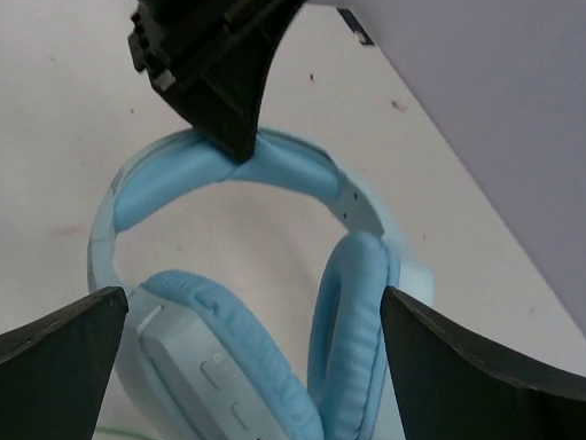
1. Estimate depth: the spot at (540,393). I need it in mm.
~67 mm
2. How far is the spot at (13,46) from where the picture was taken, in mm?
~552 mm
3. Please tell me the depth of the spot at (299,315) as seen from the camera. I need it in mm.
~483 mm
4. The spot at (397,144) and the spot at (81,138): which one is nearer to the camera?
the spot at (81,138)
